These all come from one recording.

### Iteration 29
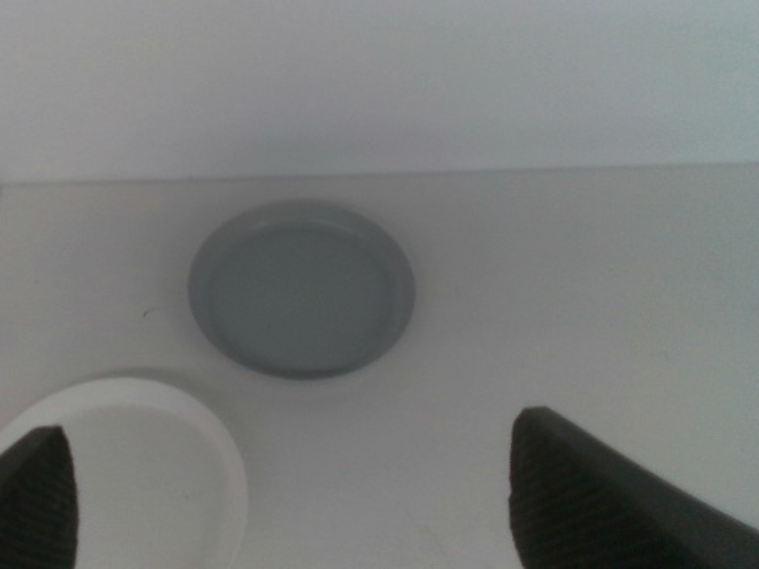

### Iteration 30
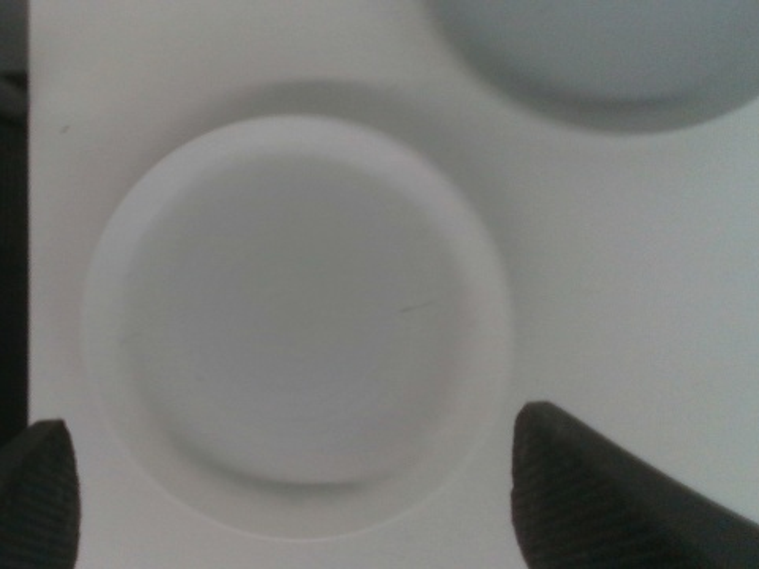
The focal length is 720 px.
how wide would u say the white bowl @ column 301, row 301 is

~0.195 m

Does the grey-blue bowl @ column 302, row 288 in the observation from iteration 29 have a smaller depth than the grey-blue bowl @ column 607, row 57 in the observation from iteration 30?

no

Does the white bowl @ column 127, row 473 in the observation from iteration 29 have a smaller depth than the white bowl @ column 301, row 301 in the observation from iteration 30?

no

